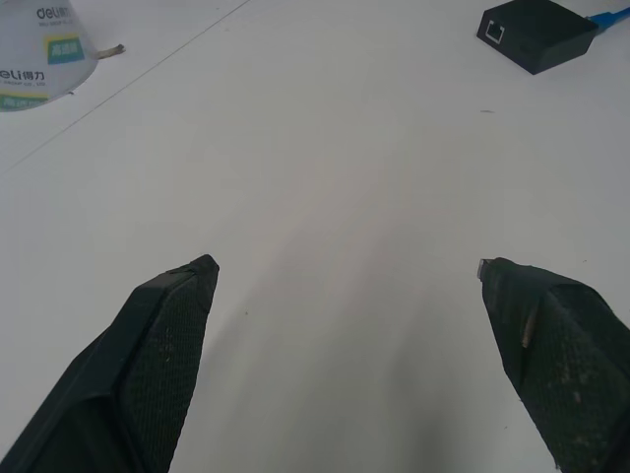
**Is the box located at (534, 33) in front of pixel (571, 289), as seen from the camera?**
nope

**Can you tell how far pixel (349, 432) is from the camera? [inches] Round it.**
About 5 in.

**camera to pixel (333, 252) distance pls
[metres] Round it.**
It's 0.18 m away.

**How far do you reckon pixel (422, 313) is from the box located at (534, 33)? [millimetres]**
199 mm or so.

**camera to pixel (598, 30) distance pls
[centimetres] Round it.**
Roughly 24 cm.

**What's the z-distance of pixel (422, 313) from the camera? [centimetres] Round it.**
15 cm or so.

